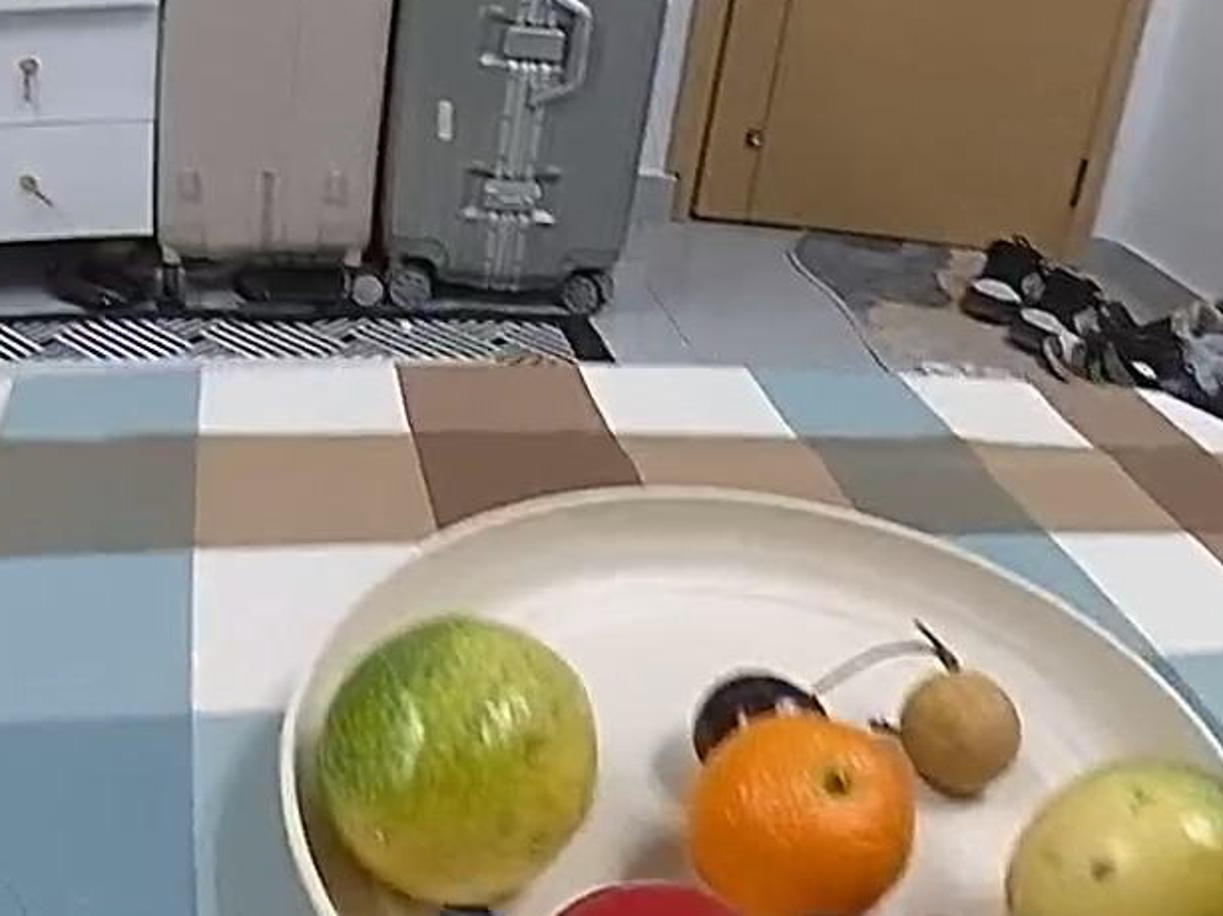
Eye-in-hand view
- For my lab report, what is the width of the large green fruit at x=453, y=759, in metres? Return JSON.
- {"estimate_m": 0.047}
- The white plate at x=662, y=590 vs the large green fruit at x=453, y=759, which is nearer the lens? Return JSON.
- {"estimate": "large green fruit"}
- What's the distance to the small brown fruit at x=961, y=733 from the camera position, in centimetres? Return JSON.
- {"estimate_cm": 25.6}
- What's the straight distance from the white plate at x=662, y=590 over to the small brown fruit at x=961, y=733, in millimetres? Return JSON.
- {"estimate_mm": 84}
